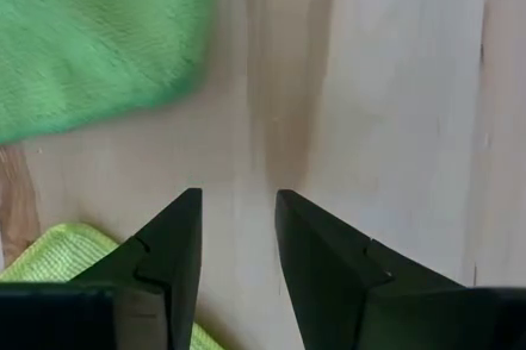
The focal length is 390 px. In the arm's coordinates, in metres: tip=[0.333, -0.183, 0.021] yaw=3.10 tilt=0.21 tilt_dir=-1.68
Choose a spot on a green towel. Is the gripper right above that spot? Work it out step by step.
Green towel: at (14, 30)
Going straight down, the gripper lands at: (237, 181)
Error right in the picture ~ -0.075 m
Error up in the picture ~ 0.053 m
Picture right, in the arm's axes = (cos(yaw), sin(yaw)) = (cos(3.10), sin(3.10)) = (-0.999, 0.042)
Picture up, in the arm's axes = (-sin(yaw), cos(yaw)) = (-0.042, -0.999)
Move = error right * picture right + error up * picture up = -0.075 * (-0.999, 0.042) + 0.053 * (-0.042, -0.999) = (0.073, -0.056) m
Goal = tip + move = (0.333, -0.183) + (0.073, -0.056) = (0.406, -0.239) m
Length of the move = sqrt(0.073**2 + (-0.056)**2) = 0.092 m
Lined up (within 0.02 m)? 0.092 >= 0.02, so no
